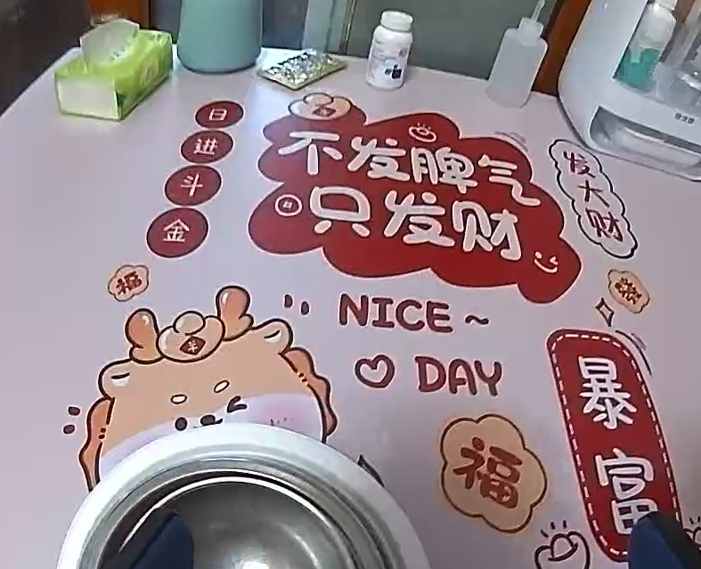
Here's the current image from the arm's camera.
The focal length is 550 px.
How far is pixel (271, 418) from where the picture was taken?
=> 36.8 cm
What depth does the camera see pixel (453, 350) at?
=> 42.8 cm
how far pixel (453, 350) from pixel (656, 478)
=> 19.9 cm
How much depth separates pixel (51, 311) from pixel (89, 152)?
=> 14.1 cm
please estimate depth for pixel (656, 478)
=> 36.9 cm
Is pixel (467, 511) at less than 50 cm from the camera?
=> yes
